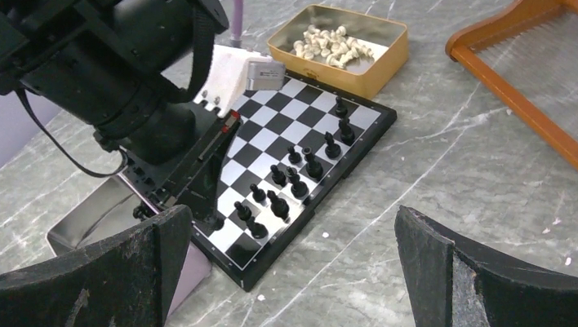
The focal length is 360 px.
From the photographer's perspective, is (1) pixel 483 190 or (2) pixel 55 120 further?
(2) pixel 55 120

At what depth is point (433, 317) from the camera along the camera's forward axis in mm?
104

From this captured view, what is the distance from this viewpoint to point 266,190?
0.427 meters

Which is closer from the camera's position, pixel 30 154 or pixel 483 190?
pixel 483 190

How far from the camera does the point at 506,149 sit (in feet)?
1.256

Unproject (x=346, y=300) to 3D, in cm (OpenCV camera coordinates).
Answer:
(5.6, 13.3, 33.8)

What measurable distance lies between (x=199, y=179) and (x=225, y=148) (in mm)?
35

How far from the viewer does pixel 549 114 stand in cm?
39.1

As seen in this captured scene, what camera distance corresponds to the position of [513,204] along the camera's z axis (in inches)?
13.57

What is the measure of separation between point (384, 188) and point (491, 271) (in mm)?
332

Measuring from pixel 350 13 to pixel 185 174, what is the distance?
0.397 meters

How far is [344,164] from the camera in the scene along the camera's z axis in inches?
16.45

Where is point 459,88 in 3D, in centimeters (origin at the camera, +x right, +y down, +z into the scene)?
(22.4, -9.9, 45.6)

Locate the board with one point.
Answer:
(248,259)

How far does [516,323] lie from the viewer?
6.2 centimetres

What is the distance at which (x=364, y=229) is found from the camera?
14.85 inches

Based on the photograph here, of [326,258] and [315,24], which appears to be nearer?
[326,258]

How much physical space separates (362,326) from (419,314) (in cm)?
22.8
